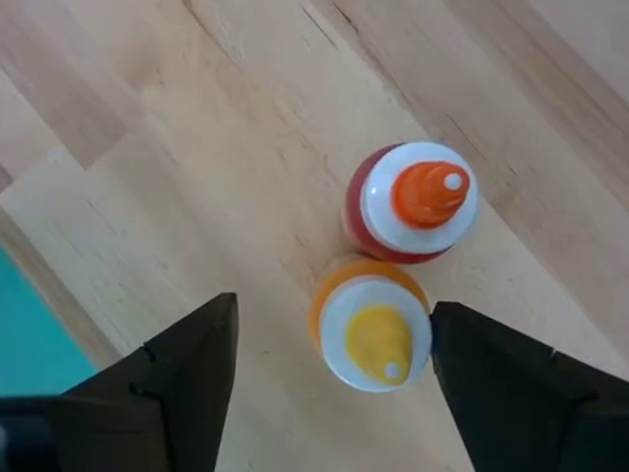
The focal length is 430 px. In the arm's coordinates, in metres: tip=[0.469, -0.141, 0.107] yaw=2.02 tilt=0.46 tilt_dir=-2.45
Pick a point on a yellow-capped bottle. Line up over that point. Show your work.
Yellow-capped bottle: at (370, 336)
Spot straight below the gripper: (339, 314)
Offset right in the picture ~ 0.007 m
Offset up in the picture ~ -0.003 m
Picture right, in the arm's axes = (cos(yaw), sin(yaw)) = (cos(2.02), sin(2.02)) = (-0.434, 0.901)
Picture up, in the arm's axes = (-sin(yaw), cos(yaw)) = (-0.901, -0.434)
Move = offset right * picture right + offset up * picture up = 0.007 * (-0.434, 0.901) + (-0.003) * (-0.901, -0.434) = (0.000, 0.008) m
Goal = tip + move = (0.469, -0.141) + (0.000, 0.008) = (0.469, -0.133) m
Length of the move = sqrt(0.000**2 + 0.008**2) = 0.008 m
Already lined up (within 0.02 m)? 0.008 < 0.02, so yes
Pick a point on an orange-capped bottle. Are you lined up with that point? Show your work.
Orange-capped bottle: at (412, 201)
Spot straight below the gripper: (339, 314)
Offset right in the picture ~ 0.017 m
Offset up in the picture ~ 0.026 m
Picture right, in the arm's axes = (cos(yaw), sin(yaw)) = (cos(2.02), sin(2.02)) = (-0.434, 0.901)
Picture up, in the arm's axes = (-sin(yaw), cos(yaw)) = (-0.901, -0.434)
Move = offset right * picture right + offset up * picture up = 0.017 * (-0.434, 0.901) + 0.026 * (-0.901, -0.434) = (-0.031, 0.004) m
Goal = tip + move = (0.469, -0.141) + (-0.031, 0.004) = (0.438, -0.137) m
Length of the move = sqrt((-0.031)**2 + 0.004**2) = 0.031 m
Lined up (within 0.02 m)? 0.031 >= 0.02, so no
